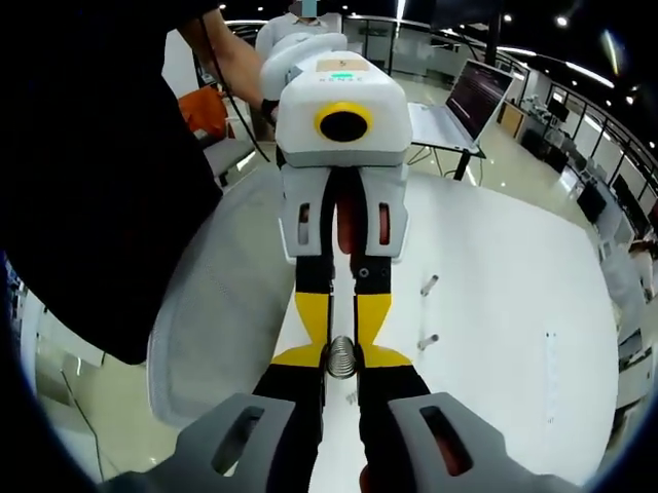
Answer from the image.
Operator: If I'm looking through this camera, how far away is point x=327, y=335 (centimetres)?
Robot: Roughly 12.5 centimetres.
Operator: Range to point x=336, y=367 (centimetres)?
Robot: Close to 10.5 centimetres.
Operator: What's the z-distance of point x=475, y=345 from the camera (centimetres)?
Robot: 30.9 centimetres from the camera.
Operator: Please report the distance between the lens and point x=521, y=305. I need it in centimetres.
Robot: It's about 34.5 centimetres away.
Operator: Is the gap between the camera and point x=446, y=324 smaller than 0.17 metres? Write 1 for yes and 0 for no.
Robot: 0
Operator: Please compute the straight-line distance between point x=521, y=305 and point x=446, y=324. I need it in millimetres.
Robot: approx 217 millimetres
